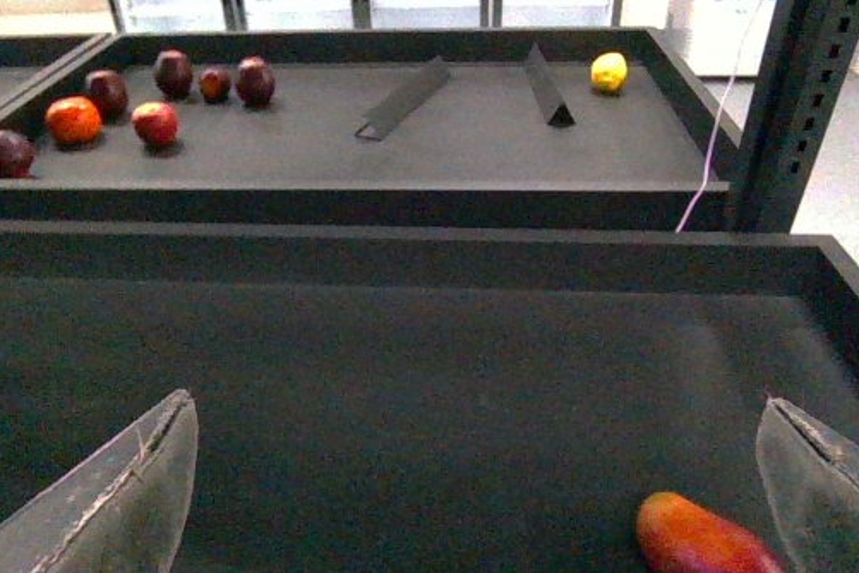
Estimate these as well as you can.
Planning a pinch grasp on the apple seen at <156, 126>: how wide is it?
(a) 7.4 cm (b) 15.4 cm
(a)
Tell me the distance from the camera to the apple seen at <156, 126>.
(a) 59.8 cm (b) 115.3 cm
(b)
